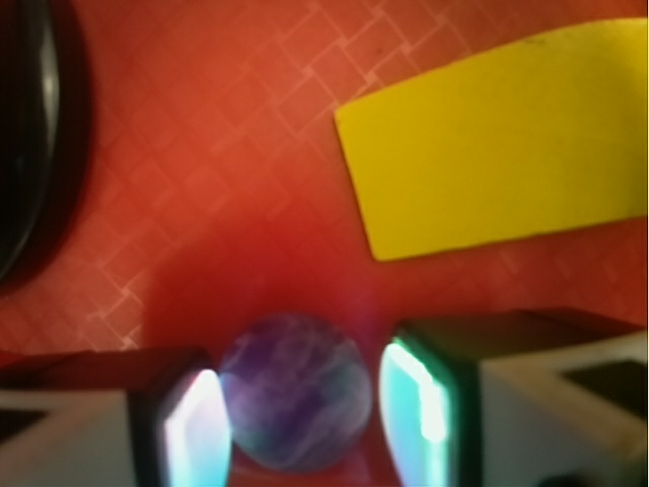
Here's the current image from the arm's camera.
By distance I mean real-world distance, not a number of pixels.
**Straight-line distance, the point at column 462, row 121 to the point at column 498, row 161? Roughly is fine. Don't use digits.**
one centimetre

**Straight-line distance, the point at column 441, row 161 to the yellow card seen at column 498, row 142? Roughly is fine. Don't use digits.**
one centimetre

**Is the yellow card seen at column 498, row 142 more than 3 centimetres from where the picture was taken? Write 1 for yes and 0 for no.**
1

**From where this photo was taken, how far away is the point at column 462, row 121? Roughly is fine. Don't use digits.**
six centimetres

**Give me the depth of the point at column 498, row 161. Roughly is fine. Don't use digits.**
six centimetres

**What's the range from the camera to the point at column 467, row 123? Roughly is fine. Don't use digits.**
six centimetres

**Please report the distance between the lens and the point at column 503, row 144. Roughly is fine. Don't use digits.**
six centimetres

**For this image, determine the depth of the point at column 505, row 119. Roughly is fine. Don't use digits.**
six centimetres

